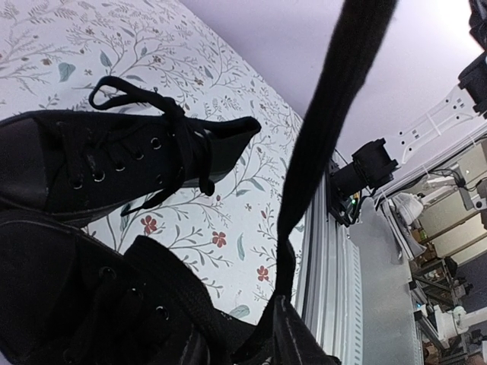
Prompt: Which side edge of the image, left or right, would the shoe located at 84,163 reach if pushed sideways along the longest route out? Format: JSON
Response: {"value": "right"}

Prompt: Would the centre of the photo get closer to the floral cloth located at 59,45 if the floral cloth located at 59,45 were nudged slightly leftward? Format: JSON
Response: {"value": "no"}

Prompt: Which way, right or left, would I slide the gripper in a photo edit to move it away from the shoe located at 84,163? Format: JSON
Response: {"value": "right"}

